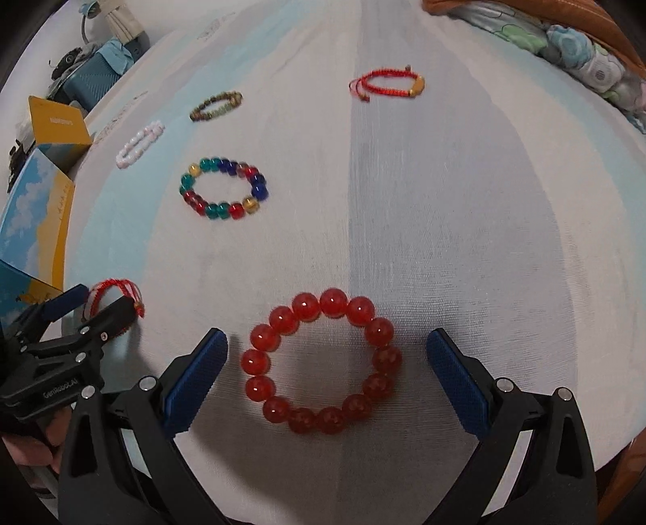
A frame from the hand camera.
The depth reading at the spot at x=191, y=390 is 7.1 cm.
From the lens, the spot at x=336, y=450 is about 9.4 cm away.
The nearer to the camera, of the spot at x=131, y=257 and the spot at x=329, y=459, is the spot at x=329, y=459.
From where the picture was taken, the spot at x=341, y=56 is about 23.5 cm away.
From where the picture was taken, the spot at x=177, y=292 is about 13.3 cm away.
